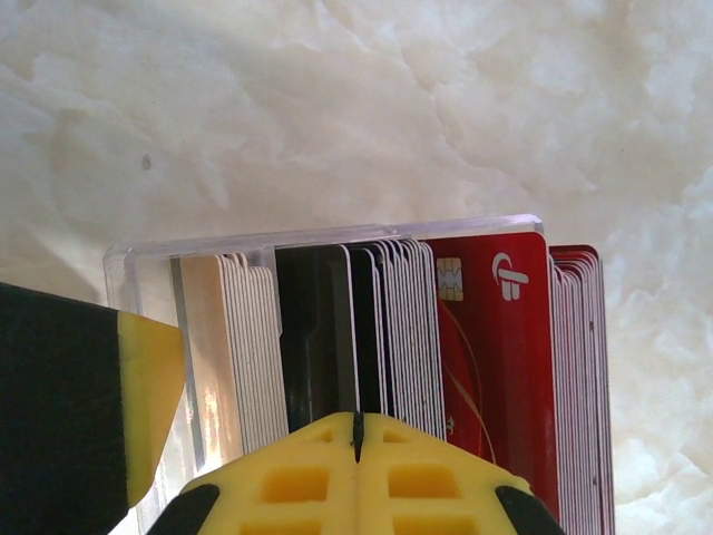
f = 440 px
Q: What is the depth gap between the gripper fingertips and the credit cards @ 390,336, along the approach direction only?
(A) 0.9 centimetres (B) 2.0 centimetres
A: A
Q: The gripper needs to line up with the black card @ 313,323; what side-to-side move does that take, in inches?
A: 0.4 inches left
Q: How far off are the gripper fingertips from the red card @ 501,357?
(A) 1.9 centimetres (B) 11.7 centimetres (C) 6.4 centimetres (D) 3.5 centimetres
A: D
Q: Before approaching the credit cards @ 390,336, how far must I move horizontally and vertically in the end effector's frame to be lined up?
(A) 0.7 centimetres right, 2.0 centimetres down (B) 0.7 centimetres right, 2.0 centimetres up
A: B
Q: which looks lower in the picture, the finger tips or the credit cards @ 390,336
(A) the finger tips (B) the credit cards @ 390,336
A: A
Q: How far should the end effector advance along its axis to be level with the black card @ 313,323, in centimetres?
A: 1.4 centimetres
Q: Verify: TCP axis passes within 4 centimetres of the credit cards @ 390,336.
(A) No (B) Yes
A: B
